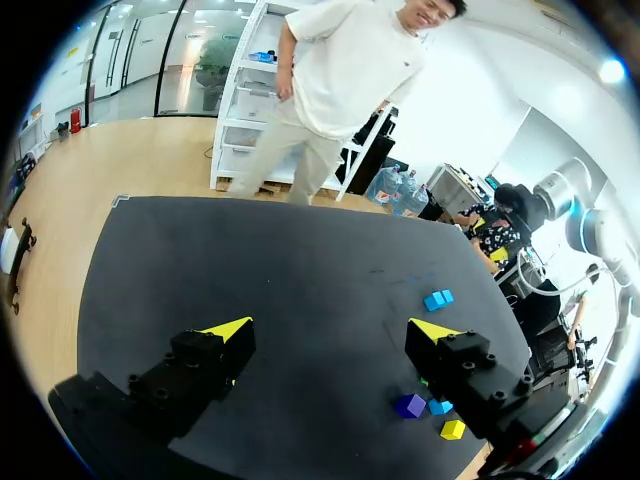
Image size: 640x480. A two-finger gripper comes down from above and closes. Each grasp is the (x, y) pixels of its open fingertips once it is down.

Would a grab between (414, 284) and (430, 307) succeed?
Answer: No

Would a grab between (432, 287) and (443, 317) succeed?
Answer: Yes

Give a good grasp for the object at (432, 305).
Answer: [[431, 292], [441, 312]]

